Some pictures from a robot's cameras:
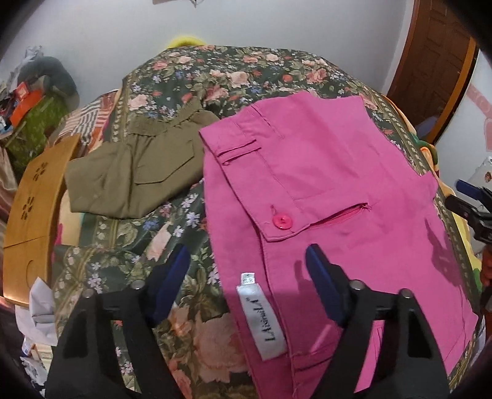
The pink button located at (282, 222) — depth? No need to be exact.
0.15 metres
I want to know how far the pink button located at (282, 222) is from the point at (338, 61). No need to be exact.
1.85 metres
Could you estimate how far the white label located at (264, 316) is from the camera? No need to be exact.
0.11 metres
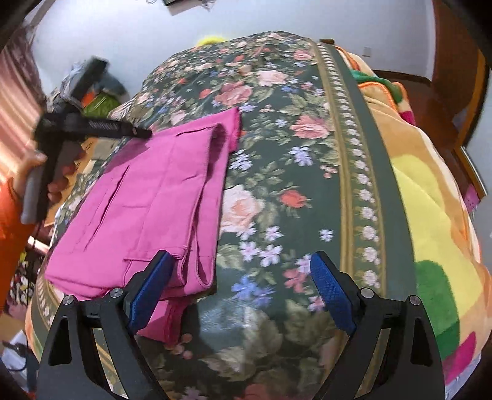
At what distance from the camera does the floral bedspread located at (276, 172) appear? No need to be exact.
0.17 metres
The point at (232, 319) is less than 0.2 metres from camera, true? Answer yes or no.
Yes
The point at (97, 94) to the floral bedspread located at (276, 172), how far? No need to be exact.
1.81 metres
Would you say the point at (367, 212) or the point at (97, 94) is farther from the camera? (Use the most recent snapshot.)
The point at (97, 94)
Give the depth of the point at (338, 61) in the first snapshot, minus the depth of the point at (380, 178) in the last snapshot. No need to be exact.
1.09 metres
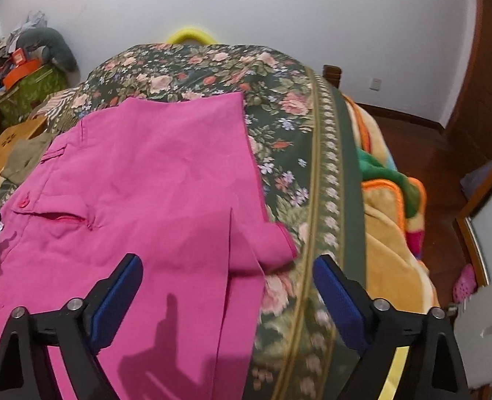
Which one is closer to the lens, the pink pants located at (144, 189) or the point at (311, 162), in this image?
The pink pants located at (144, 189)
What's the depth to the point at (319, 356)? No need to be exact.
0.13 metres
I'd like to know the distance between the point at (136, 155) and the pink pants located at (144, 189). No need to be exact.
0.05 metres
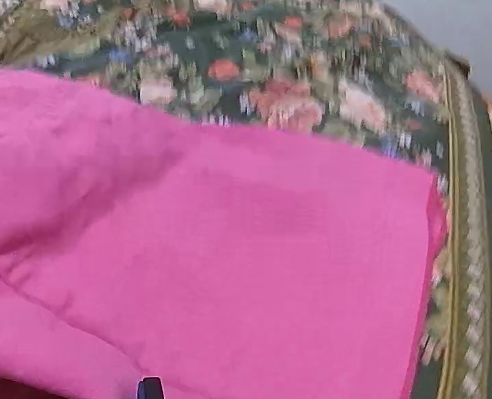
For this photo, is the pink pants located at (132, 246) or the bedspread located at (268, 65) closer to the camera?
The pink pants
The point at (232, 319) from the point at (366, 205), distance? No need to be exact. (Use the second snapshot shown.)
0.13 metres
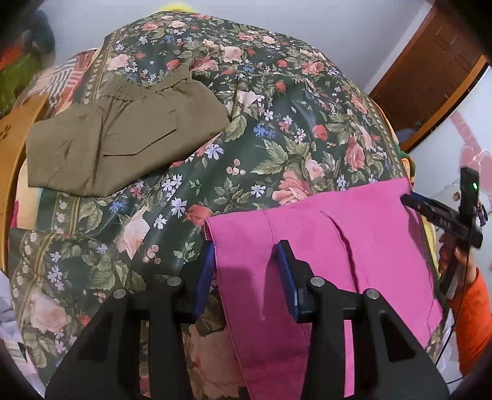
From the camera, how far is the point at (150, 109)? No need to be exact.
0.23 metres
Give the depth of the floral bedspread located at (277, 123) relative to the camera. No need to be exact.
0.21 metres
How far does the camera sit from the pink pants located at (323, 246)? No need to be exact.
0.13 metres
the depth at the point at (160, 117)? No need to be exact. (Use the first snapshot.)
0.36 metres
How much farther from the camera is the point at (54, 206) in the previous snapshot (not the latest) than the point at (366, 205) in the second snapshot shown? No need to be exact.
0.04 metres
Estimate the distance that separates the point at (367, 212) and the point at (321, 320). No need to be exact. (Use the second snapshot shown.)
0.09 metres
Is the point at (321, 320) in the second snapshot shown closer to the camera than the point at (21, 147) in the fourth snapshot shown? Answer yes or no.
Yes
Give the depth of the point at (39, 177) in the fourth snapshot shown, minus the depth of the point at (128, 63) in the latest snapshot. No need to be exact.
-0.08 metres
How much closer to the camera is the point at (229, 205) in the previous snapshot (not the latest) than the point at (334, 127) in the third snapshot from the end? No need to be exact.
0.07 metres
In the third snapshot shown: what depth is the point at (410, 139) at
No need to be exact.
1.33 metres
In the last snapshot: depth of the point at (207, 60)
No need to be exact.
0.32 metres
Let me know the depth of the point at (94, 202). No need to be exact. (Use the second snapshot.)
0.18 metres
